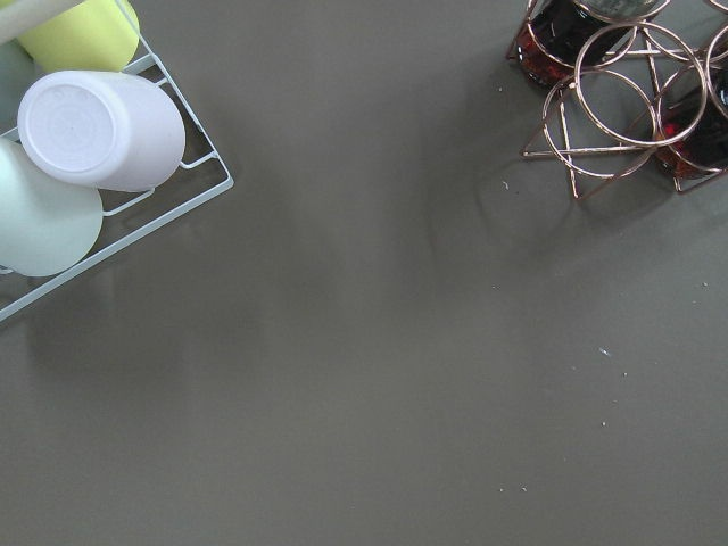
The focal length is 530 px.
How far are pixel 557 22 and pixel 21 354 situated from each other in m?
0.477

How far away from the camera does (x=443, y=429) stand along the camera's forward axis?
40.9 centimetres

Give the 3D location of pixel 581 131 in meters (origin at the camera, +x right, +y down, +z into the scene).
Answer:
(0.186, -0.124, 0.453)

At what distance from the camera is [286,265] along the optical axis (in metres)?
0.427

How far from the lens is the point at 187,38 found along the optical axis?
1.495ft

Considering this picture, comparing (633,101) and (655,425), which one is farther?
(633,101)

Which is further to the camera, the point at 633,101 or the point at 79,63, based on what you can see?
the point at 633,101

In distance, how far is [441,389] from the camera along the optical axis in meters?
0.414

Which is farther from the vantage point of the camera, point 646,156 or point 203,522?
point 203,522

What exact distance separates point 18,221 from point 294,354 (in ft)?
0.676

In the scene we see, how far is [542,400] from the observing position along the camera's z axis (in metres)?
0.415

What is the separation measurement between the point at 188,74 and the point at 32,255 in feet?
0.708

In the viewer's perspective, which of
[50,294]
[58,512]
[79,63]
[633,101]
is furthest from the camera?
[633,101]

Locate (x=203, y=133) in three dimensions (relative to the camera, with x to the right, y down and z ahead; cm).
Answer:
(-13.3, -11.7, 43.5)

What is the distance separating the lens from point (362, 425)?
1.339 ft

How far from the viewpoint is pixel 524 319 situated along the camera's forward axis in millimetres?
425

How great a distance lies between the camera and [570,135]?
1.485 feet

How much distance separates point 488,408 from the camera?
0.413 meters

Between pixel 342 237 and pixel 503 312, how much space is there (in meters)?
0.143

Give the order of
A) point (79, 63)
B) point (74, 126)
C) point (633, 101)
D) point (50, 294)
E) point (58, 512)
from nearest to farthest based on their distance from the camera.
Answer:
point (74, 126) → point (79, 63) → point (58, 512) → point (50, 294) → point (633, 101)

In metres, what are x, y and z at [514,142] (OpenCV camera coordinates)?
(0.128, -0.113, 0.450)

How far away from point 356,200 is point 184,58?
193mm

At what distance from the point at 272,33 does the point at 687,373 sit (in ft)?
1.464
